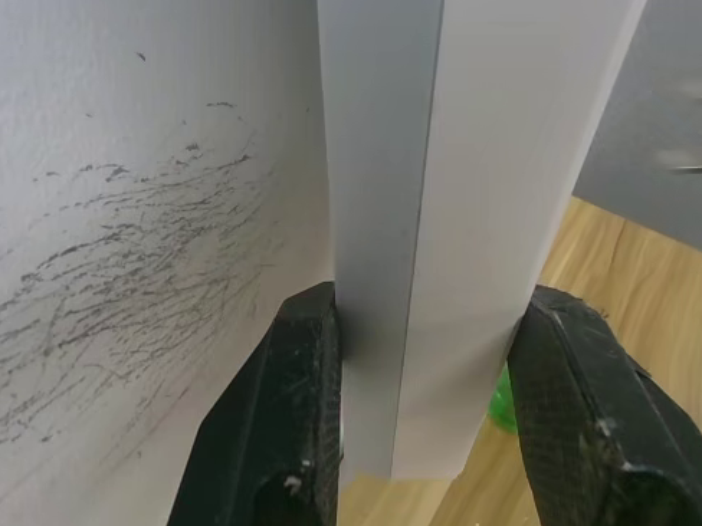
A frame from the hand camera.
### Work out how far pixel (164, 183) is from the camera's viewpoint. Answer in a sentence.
The distance from the camera to pixel (164, 183) is 8.2 centimetres.

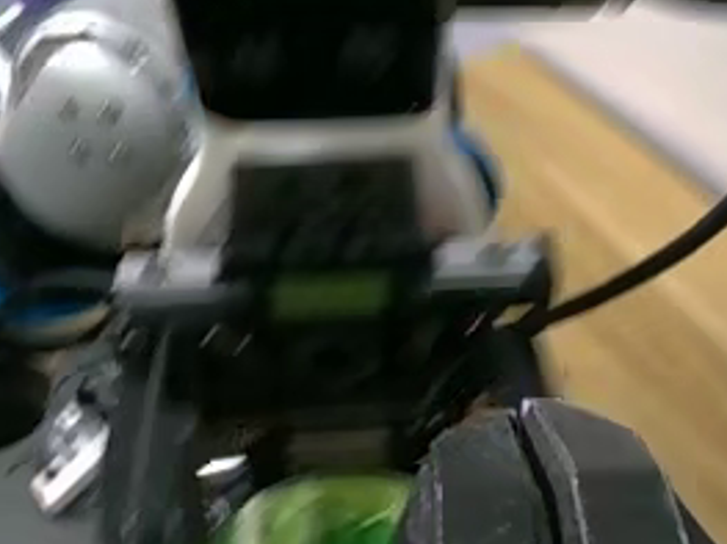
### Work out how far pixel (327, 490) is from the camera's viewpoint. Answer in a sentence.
The distance from the camera to pixel (327, 490) is 14.9 centimetres.

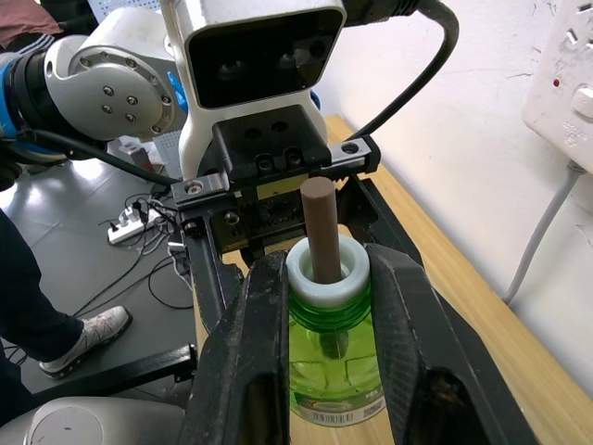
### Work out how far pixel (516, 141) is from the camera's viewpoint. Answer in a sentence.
The distance from the camera to pixel (516, 141) is 27.5 centimetres.

